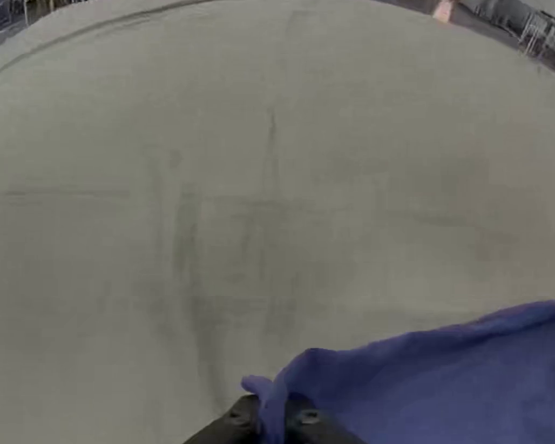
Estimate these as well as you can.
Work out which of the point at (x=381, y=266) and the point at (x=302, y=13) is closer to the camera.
The point at (x=381, y=266)
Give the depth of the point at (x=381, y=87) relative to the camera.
13.9 inches
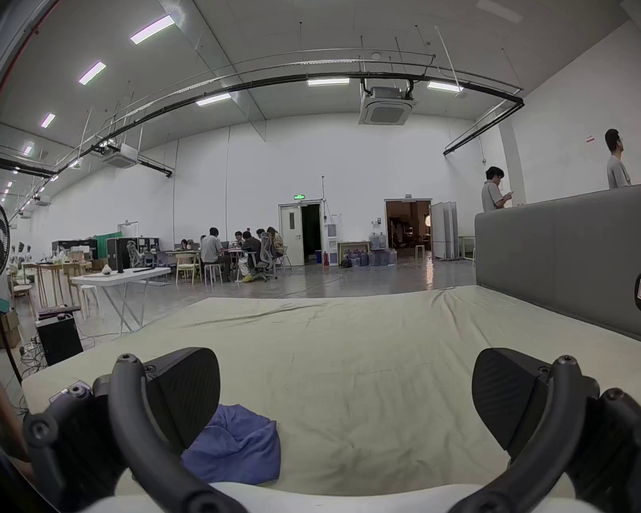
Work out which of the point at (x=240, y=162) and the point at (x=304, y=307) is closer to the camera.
The point at (x=304, y=307)
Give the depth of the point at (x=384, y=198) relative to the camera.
280.9 inches
